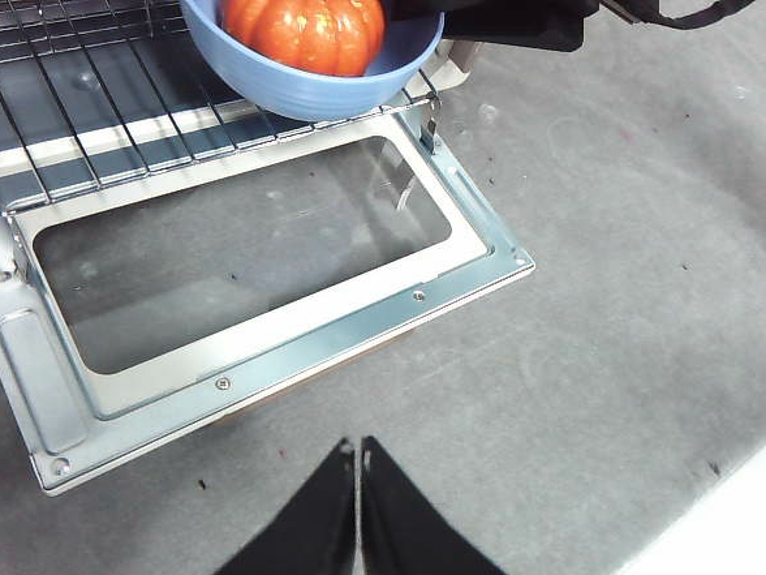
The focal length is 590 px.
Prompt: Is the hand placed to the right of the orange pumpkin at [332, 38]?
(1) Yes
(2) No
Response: 1

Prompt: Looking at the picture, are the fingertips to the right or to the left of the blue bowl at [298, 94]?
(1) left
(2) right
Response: 2

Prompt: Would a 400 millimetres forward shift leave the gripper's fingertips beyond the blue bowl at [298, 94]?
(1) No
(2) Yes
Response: 2

